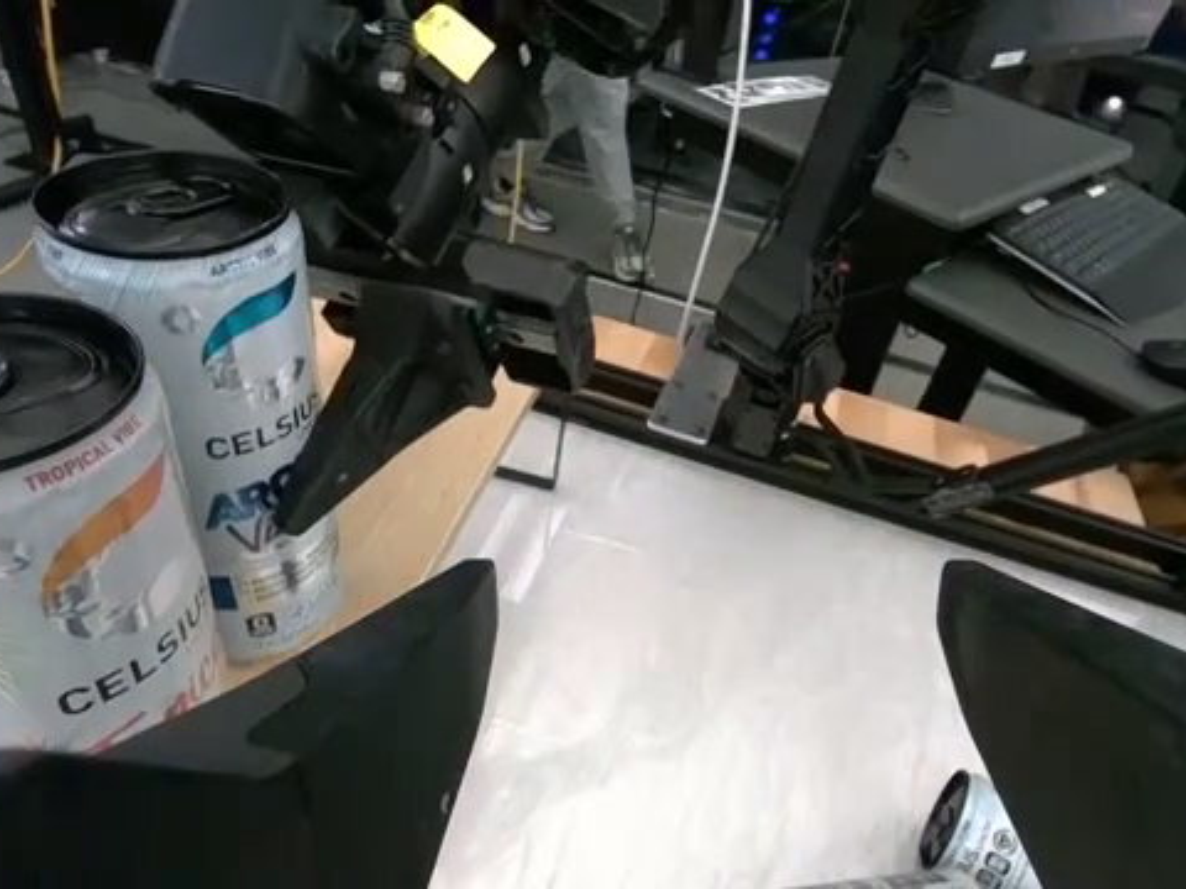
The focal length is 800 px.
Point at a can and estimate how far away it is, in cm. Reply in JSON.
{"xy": [171, 238], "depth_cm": 17.5}
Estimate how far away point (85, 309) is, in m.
0.146
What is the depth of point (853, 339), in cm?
92.2
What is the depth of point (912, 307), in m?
0.849
